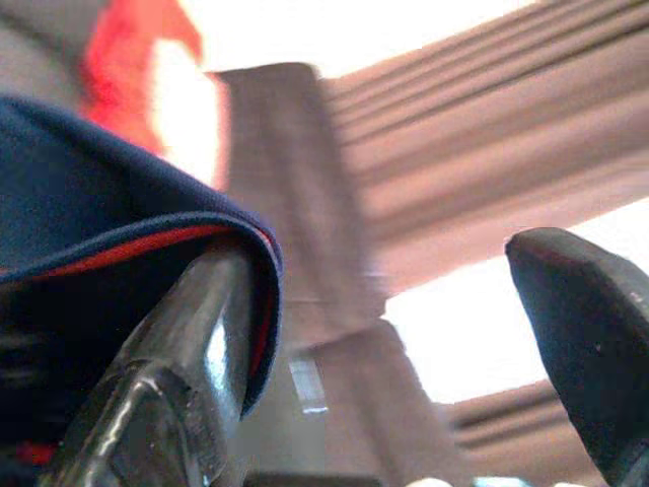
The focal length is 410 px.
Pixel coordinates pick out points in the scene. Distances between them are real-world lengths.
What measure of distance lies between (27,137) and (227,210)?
5.0 cm

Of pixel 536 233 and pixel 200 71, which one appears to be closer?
pixel 536 233

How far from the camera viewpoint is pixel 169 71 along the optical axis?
32.97 inches

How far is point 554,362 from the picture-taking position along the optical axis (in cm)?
8.4

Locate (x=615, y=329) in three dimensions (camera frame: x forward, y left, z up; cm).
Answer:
(6.6, -4.7, -1.4)

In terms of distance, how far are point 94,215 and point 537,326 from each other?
10.6 cm

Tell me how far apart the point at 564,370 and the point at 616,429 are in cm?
1.4

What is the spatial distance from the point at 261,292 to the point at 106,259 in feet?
0.108

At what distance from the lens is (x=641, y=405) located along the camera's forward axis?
2.47 inches

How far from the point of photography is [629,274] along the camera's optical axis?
0.069 meters

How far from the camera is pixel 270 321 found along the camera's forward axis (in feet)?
0.294

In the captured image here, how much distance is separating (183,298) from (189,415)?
0.019 m

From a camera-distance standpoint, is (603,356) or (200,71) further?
(200,71)

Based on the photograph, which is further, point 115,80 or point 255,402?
point 115,80

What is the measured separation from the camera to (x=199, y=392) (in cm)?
6.2

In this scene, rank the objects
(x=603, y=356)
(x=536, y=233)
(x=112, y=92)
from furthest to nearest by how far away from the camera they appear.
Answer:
(x=112, y=92) > (x=536, y=233) > (x=603, y=356)

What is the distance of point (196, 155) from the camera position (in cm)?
84.1

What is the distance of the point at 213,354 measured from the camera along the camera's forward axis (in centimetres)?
6.5

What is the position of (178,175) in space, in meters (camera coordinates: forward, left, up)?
(0.090, 0.032, 0.015)

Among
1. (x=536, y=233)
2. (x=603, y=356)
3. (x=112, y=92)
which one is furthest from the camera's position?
(x=112, y=92)

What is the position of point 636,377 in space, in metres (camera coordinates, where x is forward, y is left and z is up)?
(0.063, -0.049, -0.021)

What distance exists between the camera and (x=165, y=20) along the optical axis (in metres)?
0.839
